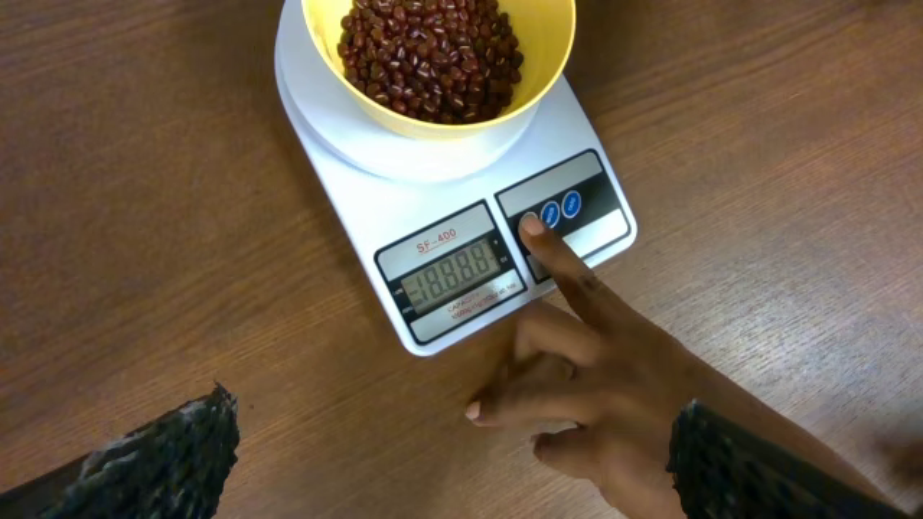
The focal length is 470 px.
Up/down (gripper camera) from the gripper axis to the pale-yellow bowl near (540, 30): up
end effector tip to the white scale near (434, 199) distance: 6.7 inches
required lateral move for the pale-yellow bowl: right
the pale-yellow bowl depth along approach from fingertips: 7.5 inches
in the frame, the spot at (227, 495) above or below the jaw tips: below
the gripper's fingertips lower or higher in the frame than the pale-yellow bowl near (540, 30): lower
